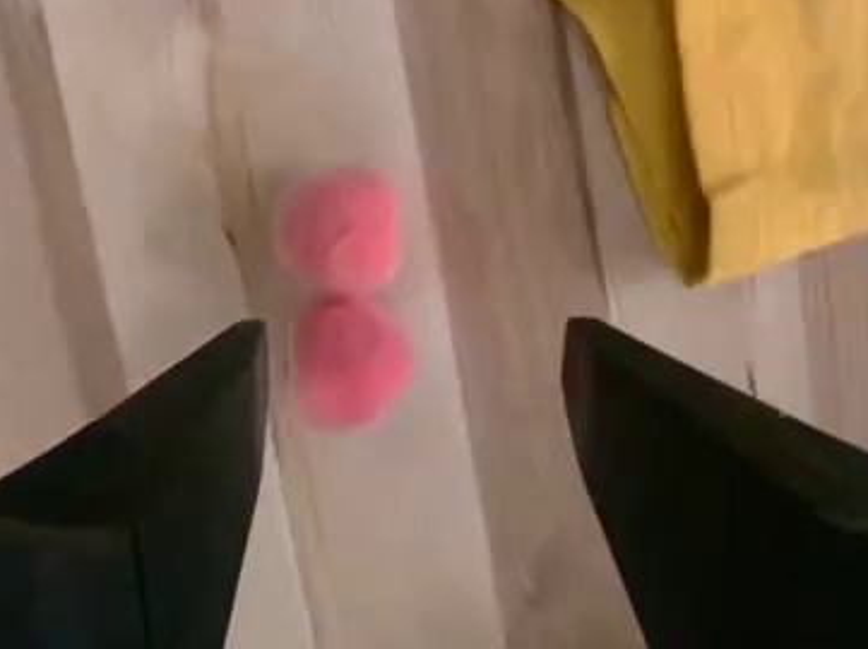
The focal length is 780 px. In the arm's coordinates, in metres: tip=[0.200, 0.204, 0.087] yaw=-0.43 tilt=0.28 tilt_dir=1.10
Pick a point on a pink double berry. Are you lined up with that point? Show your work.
Pink double berry: at (340, 294)
Spot straight below the gripper: (391, 268)
Offset right in the image ≈ -0.013 m
Offset up in the image ≈ -0.008 m
Image right, in the arm's axes = (cos(yaw), sin(yaw)) = (cos(-0.43), sin(-0.43)) = (0.909, -0.417)
Image up, in the arm's axes = (-sin(yaw), cos(yaw)) = (0.417, 0.909)
Move = offset right × image right + offset up × image up = -0.013 × (0.909, -0.417) + (-0.008) × (0.417, 0.909) = (-0.015, -0.002) m
New position = tip + move = (0.200, 0.204) + (-0.015, -0.002) = (0.185, 0.202) m
Distance to move = √((-0.015)² + (-0.002)²) = 0.015 m
Lined up (within 0.02 m)? 0.015 < 0.02, so yes
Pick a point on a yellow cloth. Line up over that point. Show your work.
Yellow cloth: at (840, 1)
Spot straight below the gripper: (391, 268)
Offset right in the image ≈ 0.116 m
Offset up in the image ≈ 0.068 m
Image right, in the arm's axes = (cos(yaw), sin(yaw)) = (cos(-0.43), sin(-0.43)) = (0.909, -0.417)
Image up, in the arm's axes = (-sin(yaw), cos(yaw)) = (0.417, 0.909)
Move = offset right × image right + offset up × image up = 0.116 × (0.909, -0.417) + 0.068 × (0.417, 0.909) = (0.134, 0.013) m
New position = tip + move = (0.200, 0.204) + (0.134, 0.013) = (0.334, 0.217) m
Distance to move = √(0.134² + 0.013²) = 0.135 m
Lined up before the move (within 0.02 m)? 0.135 ≥ 0.02, so no
